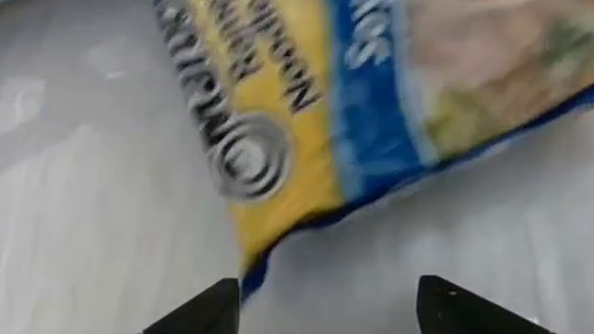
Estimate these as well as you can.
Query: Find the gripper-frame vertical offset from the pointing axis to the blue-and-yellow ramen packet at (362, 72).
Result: 5.1 cm up.
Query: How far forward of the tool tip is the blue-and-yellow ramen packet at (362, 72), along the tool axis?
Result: ~1.7 cm.
